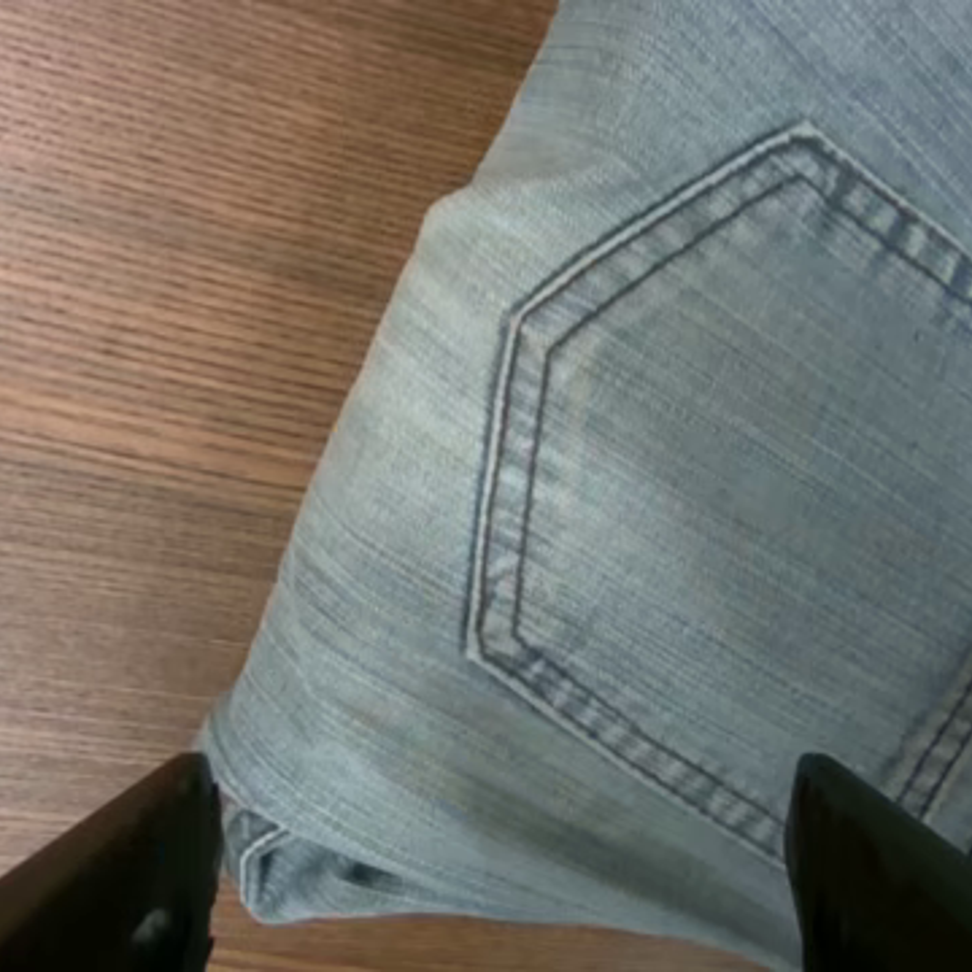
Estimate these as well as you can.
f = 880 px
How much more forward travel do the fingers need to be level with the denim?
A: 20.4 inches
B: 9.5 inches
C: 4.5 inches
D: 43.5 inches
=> C
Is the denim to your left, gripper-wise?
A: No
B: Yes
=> A
